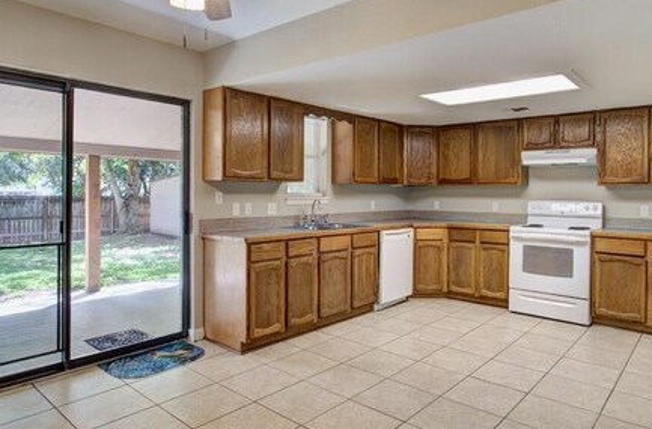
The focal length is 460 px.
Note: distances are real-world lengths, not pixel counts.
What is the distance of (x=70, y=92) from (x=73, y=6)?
0.58 meters

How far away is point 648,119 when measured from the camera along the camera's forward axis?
161 inches

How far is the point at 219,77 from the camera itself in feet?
12.5

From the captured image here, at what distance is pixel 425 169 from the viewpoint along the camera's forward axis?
18.7ft

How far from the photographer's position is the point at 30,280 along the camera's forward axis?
330cm

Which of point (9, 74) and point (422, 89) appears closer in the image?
point (9, 74)

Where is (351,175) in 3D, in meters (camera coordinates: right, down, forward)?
(0.29, -0.44, 5.02)

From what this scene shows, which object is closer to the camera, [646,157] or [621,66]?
[621,66]

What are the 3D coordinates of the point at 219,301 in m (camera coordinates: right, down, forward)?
(-0.89, 0.72, 3.93)

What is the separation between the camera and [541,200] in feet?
16.6

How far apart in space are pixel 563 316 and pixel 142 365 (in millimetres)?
3753

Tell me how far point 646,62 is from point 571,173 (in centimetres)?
225

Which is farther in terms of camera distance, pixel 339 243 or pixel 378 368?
pixel 339 243

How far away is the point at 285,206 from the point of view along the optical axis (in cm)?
473

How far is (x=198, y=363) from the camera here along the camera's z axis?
3501 millimetres

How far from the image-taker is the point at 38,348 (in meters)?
3.36

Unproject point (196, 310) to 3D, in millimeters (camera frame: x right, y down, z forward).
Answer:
(-1105, 821, 4042)

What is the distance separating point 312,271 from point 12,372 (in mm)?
2233

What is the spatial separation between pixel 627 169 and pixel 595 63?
6.26 ft

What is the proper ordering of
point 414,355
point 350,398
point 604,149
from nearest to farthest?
point 350,398, point 414,355, point 604,149

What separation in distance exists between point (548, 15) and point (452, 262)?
11.6 feet

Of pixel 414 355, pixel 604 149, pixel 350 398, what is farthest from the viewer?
pixel 604 149

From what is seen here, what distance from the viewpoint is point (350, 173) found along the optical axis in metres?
5.02
